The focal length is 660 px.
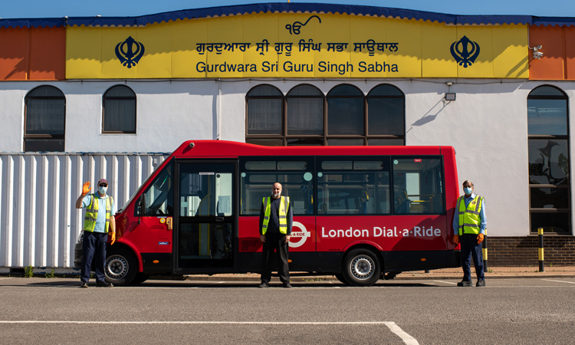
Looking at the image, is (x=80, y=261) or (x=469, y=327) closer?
(x=469, y=327)

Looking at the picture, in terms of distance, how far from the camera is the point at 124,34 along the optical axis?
18.8 metres

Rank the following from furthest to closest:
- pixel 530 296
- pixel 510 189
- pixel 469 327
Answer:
1. pixel 510 189
2. pixel 530 296
3. pixel 469 327

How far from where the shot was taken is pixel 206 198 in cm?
1216

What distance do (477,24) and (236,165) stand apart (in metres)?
9.71

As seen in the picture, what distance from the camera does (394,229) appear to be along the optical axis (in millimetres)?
12117

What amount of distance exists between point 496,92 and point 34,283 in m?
12.8

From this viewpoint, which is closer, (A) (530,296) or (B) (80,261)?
(A) (530,296)

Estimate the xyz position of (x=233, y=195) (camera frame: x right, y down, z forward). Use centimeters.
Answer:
(-99, 43, 1216)

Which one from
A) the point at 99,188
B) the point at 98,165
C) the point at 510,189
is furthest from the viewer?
the point at 510,189

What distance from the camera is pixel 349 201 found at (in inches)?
482

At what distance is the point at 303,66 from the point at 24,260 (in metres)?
8.86

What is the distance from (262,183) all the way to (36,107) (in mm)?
9716

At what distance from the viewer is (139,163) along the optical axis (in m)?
14.5

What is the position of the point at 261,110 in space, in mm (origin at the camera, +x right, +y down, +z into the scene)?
(-724, -1740, 18719)

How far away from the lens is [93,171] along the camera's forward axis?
1442cm

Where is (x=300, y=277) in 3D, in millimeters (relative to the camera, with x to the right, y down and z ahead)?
(293, 2425, 15383)

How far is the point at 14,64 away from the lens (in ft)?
62.1

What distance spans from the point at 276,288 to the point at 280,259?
0.61 metres

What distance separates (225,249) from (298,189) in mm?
1719

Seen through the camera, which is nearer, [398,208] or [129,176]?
[398,208]

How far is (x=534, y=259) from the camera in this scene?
17.8 meters

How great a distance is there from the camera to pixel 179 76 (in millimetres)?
18578
